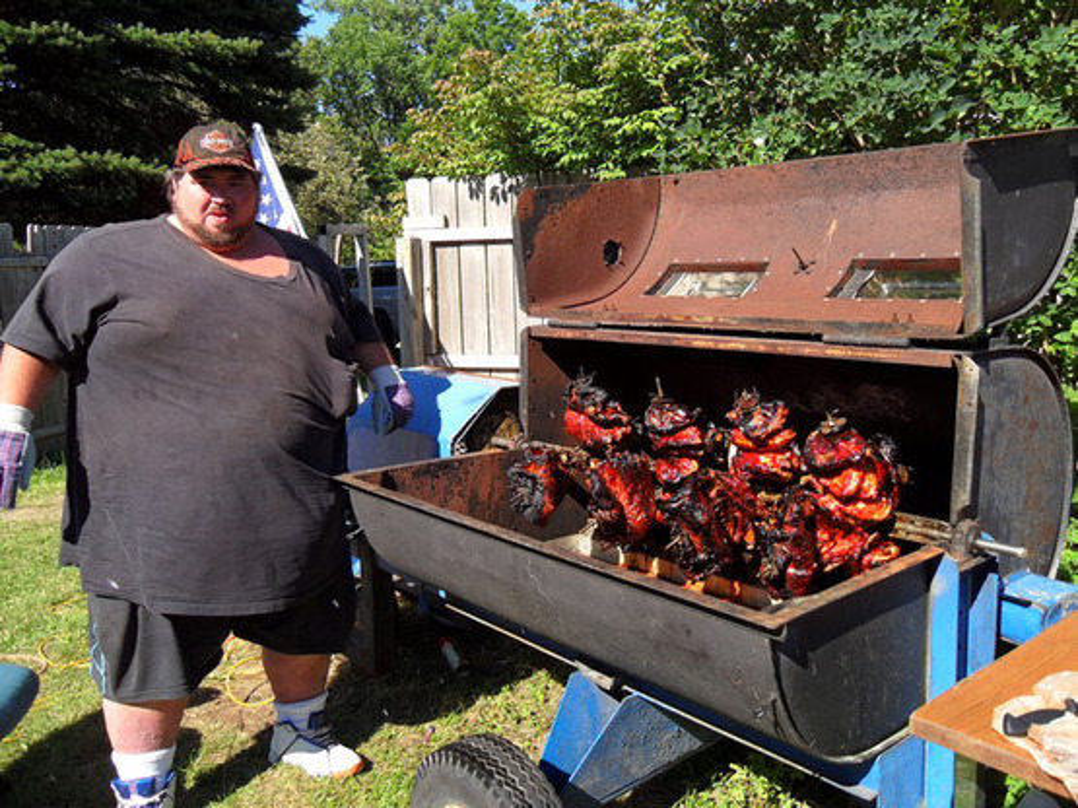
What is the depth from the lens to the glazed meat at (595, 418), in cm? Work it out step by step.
Edges: (566, 386), (629, 446)
True size across the line of sight ≈ 31.8 cm
Apparent size = sqrt((629 - 566)^2 + (446 - 386)^2) = 87 px
Focal length ≈ 850 px
Distance from the camera = focal length * true size / apparent size = 850 * 31.8 / 87 = 310.7 cm
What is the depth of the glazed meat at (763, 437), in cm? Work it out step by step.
Edges: (757, 392), (758, 482)
True size across the line of sight ≈ 28.3 cm
Apparent size = sqrt((758 - 757)^2 + (482 - 392)^2) = 90 px
Distance from the camera = focal length * true size / apparent size = 850 * 28.3 / 90 = 267.3 cm
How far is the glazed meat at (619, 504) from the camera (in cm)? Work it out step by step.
Edges: (623, 451), (622, 545)
True size across the line of sight ≈ 30.2 cm
Apparent size = sqrt((623 - 622)^2 + (545 - 451)^2) = 94 px
Distance from the camera = focal length * true size / apparent size = 850 * 30.2 / 94 = 273.1 cm
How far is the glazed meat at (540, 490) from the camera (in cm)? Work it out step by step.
Edges: (536, 444), (536, 525)
True size across the line of sight ≈ 29.3 cm
Apparent size = 525 - 444 = 81 px
Distance from the camera = focal length * true size / apparent size = 850 * 29.3 / 81 = 307.5 cm
